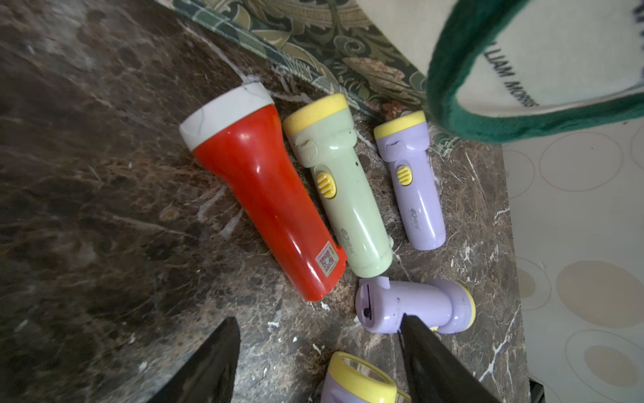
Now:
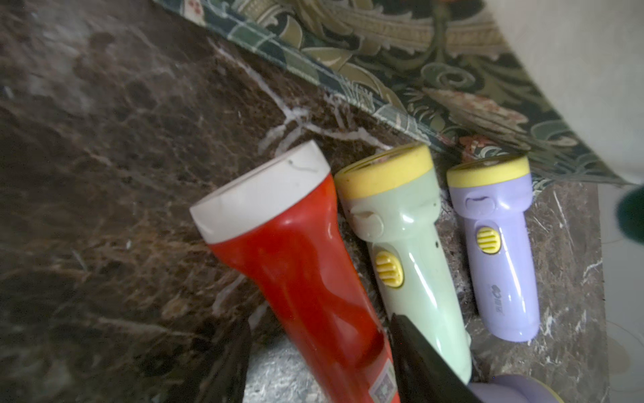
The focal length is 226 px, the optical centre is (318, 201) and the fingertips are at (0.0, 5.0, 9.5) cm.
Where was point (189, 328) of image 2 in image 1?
[181, 228]
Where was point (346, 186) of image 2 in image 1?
[290, 124]
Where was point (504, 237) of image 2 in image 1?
[413, 171]
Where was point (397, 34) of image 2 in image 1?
[311, 15]
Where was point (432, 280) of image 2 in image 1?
[355, 189]
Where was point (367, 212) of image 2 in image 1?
[305, 141]
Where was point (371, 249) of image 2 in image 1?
[313, 173]
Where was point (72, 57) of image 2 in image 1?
[75, 27]
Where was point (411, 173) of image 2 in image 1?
[331, 109]
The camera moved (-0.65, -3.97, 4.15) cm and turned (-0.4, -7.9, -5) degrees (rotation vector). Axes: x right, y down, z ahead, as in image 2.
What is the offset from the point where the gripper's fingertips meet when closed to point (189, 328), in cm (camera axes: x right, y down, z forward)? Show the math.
Match in image 1: (181, 228)
Lens distortion: small
With the camera's turn undone = (181, 228) rotated by (0.4, 7.9, 5) degrees = (219, 215)
Parallax in y = 215 − 328 = -113 px
Pixels from centre = 215 − 201 = 14 px
Depth = (focal length × move down − pixels from centre × move ahead) ÷ parallax = (226 × (-3.97) − 14 × 4.15) ÷ (-113) = (-897.22 − 58.1) ÷ (-113) = -955.32 ÷ (-113) = 8.5 cm
Right of the camera ≈ -4.9 cm
Down from the camera ≈ 4.5 cm
Offset = (right, down, depth) − fingertips = (-4.9, 4.5, 8.5) − (0.0, 5.0, 9.5) = (-4.9, -0.5, -1.0) cm
Between the fingers? maybe
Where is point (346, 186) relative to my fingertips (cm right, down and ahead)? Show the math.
Match in image 1: (290, 124)
Lens distortion: small, but non-square pixels can throw off triangulation
Estimated depth ≈ 9.9 cm
Right of the camera = (x − centre x) × depth ÷ focal length = (346 − 318) × 9.9 ÷ 226 = 1.2 cm
Down from the camera = (y − centre y) × depth ÷ focal length = (186 − 201) × 9.9 ÷ 226 = -0.7 cm
Offset = (right, down, depth) − fingertips = (1.2, -0.7, 9.9) − (0.0, 5.0, 9.5) = (1.2, -5.7, 0.4) cm
Between the fingers? no
